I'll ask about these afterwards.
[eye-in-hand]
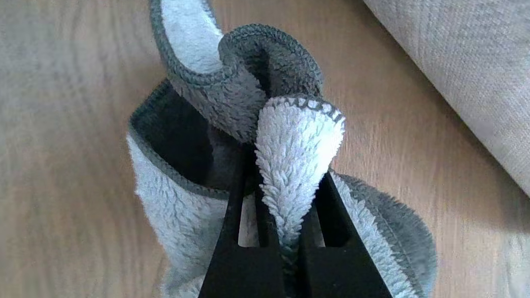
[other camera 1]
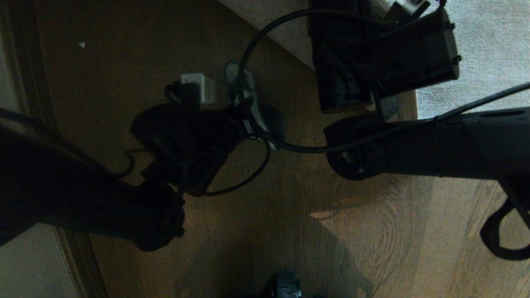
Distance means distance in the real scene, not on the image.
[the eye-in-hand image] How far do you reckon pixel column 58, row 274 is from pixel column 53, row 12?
15 cm.
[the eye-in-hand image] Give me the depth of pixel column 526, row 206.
41 cm.
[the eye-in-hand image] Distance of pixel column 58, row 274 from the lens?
18 cm.
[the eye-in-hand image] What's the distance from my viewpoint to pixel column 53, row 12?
18 cm.
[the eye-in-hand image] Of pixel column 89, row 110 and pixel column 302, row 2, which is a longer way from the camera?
Pixel column 302, row 2.
